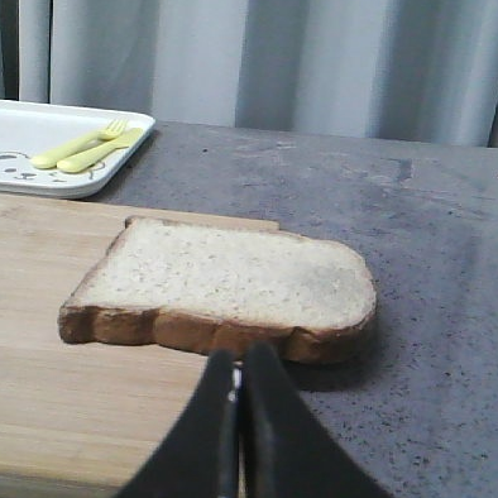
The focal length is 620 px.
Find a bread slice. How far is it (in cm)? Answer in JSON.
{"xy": [181, 286], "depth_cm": 28.9}
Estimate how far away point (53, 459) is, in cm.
20.8
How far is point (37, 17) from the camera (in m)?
0.718
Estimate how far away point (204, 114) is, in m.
0.772
